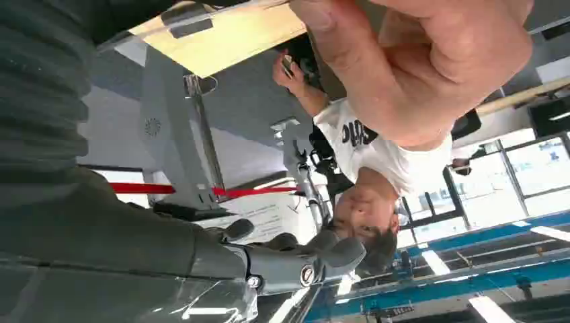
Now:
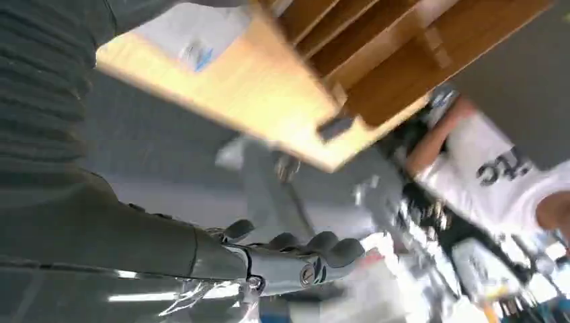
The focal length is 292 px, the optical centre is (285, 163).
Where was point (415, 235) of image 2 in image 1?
[311, 178]
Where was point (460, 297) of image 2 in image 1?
hidden
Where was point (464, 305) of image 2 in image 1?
hidden
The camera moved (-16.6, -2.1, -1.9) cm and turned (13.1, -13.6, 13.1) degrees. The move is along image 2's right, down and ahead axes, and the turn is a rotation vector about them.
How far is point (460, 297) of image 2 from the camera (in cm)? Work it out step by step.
Match in image 1: hidden, so can't triangulate
Depth: about 211.6 cm
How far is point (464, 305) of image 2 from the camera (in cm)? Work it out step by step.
Match in image 1: hidden, so can't triangulate
Depth: about 210.9 cm
